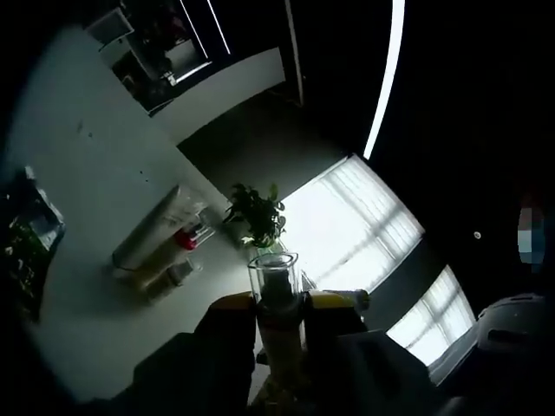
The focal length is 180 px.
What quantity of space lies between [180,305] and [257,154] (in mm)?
2871

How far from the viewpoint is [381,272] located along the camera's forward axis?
2.110 meters

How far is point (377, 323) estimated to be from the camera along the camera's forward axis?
5.983ft

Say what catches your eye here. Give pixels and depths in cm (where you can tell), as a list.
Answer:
- clear cap (275, 282)
- potted plant (257, 216): 94.2 cm

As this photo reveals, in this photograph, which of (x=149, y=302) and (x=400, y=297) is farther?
(x=400, y=297)

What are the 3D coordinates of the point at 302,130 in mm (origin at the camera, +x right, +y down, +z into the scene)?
(369, -1376, 3038)

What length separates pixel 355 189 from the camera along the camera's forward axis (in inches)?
102.29

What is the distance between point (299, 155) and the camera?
112.30 inches

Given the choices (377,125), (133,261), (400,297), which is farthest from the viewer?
(400,297)

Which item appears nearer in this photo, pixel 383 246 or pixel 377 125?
pixel 377 125

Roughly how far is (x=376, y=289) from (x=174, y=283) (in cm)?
249.1

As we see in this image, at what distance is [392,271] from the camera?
6.750ft

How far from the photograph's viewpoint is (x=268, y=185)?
272.2cm

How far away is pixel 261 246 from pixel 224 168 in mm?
2225

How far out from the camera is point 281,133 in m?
3.050

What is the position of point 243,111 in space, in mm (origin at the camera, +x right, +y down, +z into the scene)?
(-787, -1993, 3354)

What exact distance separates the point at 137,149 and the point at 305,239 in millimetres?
2252

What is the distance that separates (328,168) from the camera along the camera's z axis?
272.6 cm
